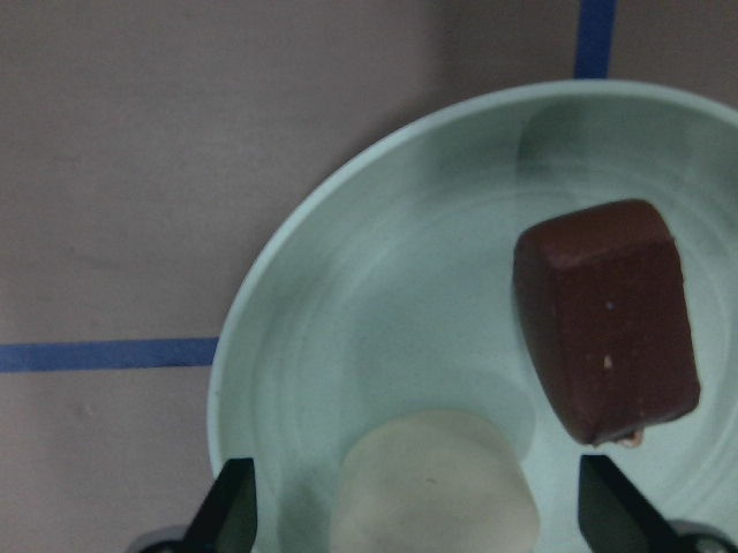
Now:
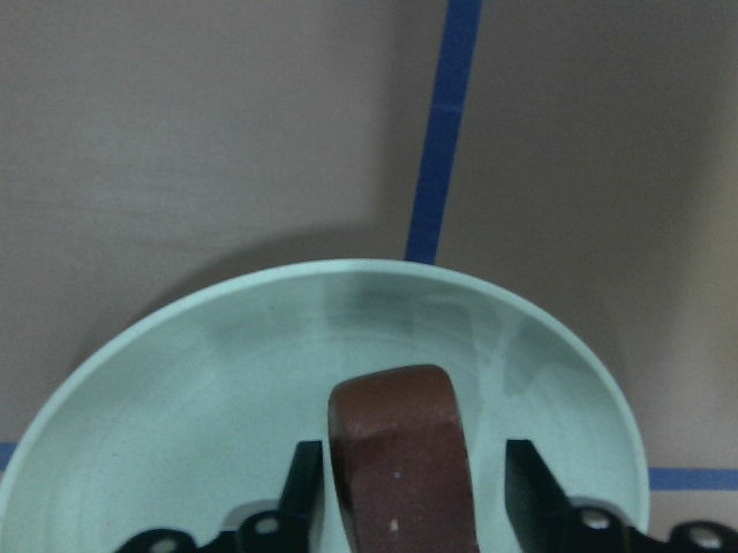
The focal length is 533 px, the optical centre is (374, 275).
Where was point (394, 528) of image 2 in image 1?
[608, 364]
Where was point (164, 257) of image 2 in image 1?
[326, 133]
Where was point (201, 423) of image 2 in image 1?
[379, 301]
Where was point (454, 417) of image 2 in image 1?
[670, 238]
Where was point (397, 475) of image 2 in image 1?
[609, 305]
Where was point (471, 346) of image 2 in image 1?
[655, 187]
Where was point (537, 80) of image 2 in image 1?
out of view
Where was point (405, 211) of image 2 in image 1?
[567, 45]
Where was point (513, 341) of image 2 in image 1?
[708, 169]
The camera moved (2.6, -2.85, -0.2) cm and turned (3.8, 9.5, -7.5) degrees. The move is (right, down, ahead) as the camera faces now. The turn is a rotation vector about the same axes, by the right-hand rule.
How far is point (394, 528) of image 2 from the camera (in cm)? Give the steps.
Match in image 1: (608, 364)
Lens distortion: small
Without the rotation = (608, 364) rotated by (-3.8, -9.5, 7.5) degrees = (497, 418)
Parallax in y = 418 - 528 = -110 px
Pixels from centre = 418 - 275 = 143 px
Depth = (focal length · move down - pixels from centre · move ahead) / parallax = (533 · (-2.85) - 143 · (-0.2)) / (-110) = (-1519.05 - (-28.6)) / (-110) = -1490.45 / (-110) = 13.5 cm
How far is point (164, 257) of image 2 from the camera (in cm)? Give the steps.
Match in image 1: (326, 133)
Lens distortion: small
Without the rotation = (326, 133) rotated by (-3.8, -9.5, 7.5) degrees = (254, 156)
Parallax in y = 156 - 257 = -101 px
Pixels from centre = 156 - 275 = -119 px
Depth = (focal length · move down - pixels from centre · move ahead) / parallax = (533 · (-2.85) - (-119) · (-0.2)) / (-101) = (-1519.05 - 23.8) / (-101) = -1542.85 / (-101) = 15.3 cm
